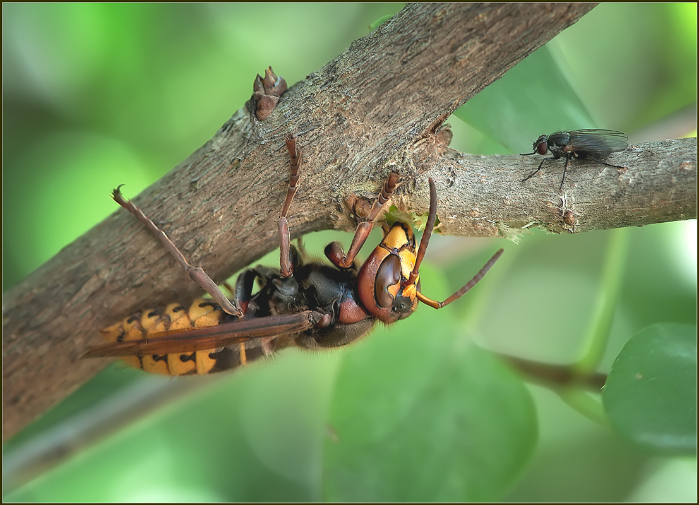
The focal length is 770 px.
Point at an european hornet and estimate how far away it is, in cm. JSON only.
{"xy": [282, 297], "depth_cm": 7.1}
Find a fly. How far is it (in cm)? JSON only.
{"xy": [579, 146], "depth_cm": 5.4}
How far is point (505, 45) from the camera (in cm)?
5.1
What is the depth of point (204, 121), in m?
0.09
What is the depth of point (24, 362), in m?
0.07
